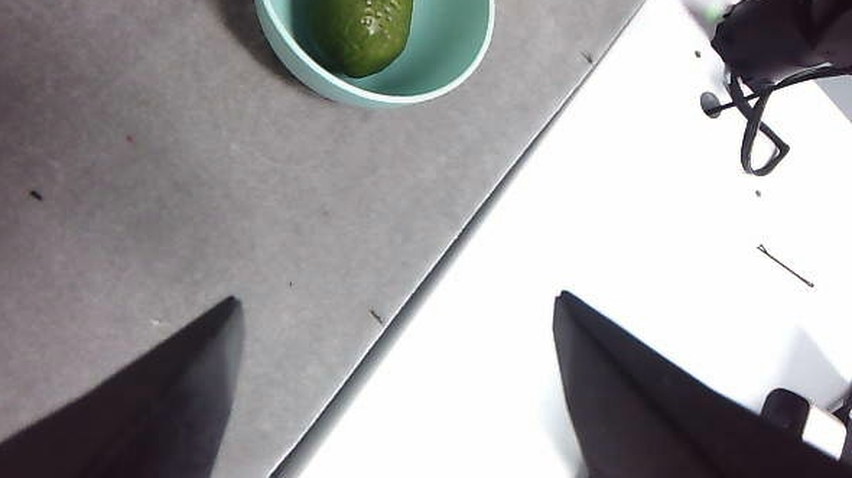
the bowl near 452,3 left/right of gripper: Right.
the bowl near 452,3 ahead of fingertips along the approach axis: 243 mm.
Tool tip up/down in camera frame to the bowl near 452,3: Up.
